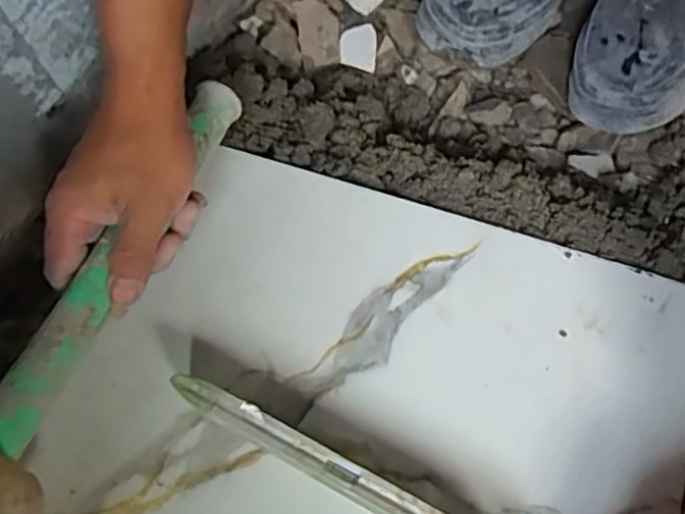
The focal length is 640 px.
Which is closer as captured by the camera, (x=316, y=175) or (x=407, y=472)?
(x=407, y=472)

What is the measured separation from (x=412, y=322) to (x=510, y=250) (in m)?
0.087

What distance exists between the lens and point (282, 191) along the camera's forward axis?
47.4cm

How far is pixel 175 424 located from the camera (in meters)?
0.401

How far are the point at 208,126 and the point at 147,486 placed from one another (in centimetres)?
22.8

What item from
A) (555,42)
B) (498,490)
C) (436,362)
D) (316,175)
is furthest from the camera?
(555,42)

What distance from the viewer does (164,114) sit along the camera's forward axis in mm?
367

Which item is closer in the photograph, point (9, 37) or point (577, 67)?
point (9, 37)

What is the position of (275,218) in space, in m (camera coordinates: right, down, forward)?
(-0.045, -0.025, 0.463)

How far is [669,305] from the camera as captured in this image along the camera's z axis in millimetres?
407

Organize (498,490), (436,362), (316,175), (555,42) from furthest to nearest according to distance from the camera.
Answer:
(555,42), (316,175), (436,362), (498,490)

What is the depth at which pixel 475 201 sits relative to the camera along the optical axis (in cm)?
46.0

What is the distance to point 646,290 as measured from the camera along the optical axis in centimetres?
41.4

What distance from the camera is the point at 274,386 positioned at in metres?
0.405

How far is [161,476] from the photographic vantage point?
0.388 metres

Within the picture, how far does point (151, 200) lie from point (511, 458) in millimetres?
254

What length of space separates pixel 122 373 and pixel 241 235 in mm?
120

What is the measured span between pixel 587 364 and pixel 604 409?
3.0 cm

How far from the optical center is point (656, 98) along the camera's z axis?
483 mm

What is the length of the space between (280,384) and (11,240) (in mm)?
233

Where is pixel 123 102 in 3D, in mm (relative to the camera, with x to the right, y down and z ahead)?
(-115, -81, 365)

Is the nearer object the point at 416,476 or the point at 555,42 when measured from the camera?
the point at 416,476

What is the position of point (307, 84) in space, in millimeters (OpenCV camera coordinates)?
(-25, -136, 529)
